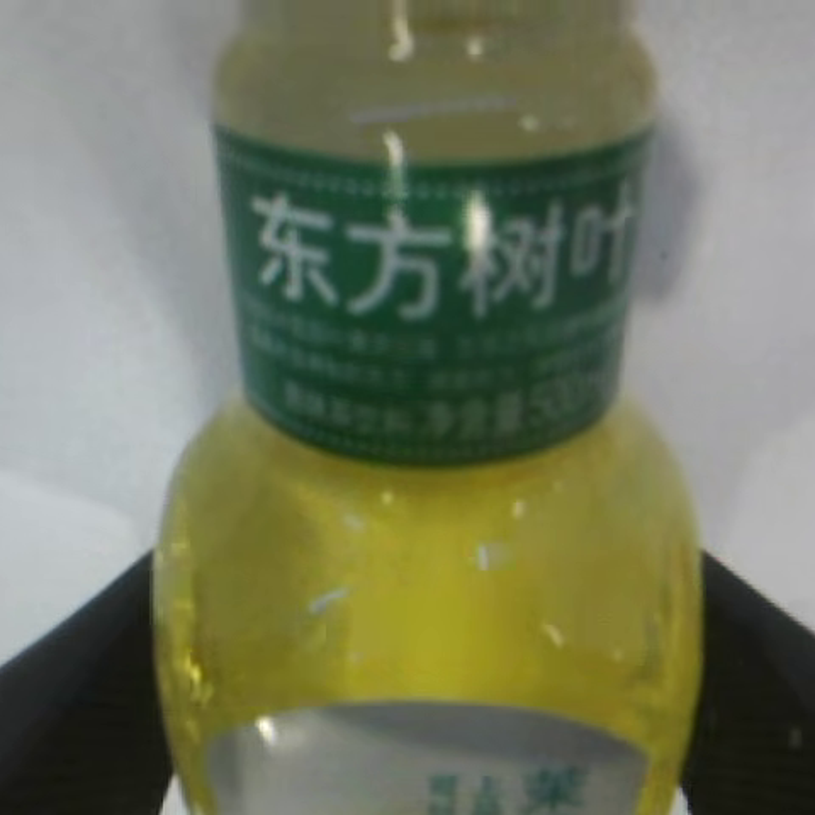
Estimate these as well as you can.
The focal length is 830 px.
**Question:** fingertips to the bottle, forward component along the gripper's axis only in metres?
**Answer:** 0.010 metres

**Question:** Distance and direction, both horizontal and vertical, from the gripper's aim to the bottle in metres?
**Answer:** Right by 0.003 metres, then up by 0.065 metres

